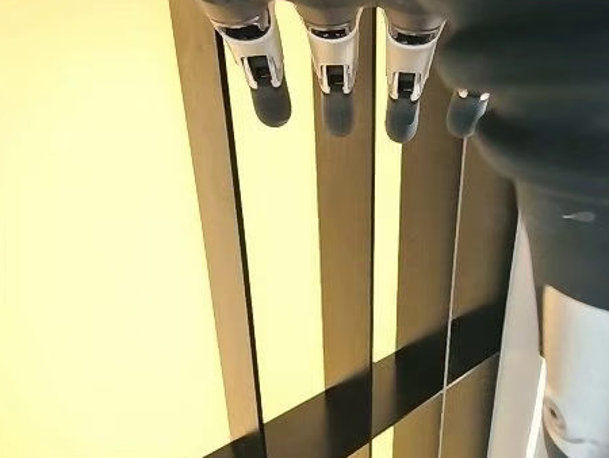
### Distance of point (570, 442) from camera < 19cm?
Yes

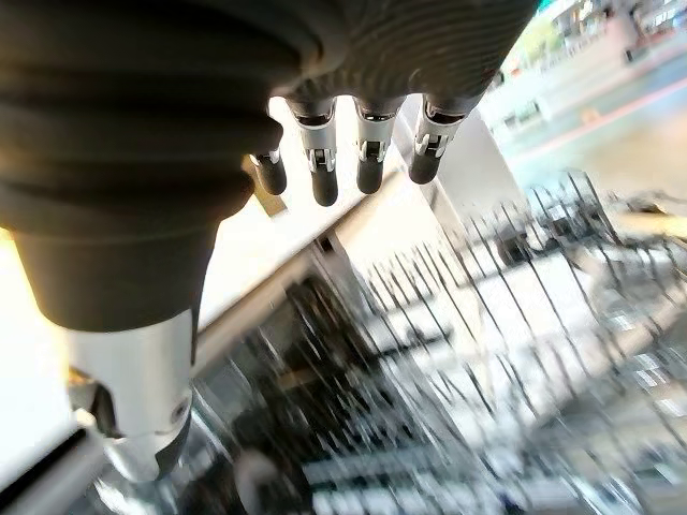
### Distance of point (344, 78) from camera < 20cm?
Yes

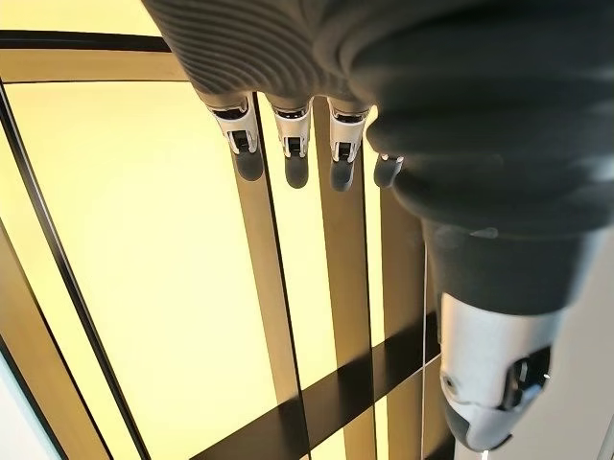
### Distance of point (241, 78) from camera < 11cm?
Yes

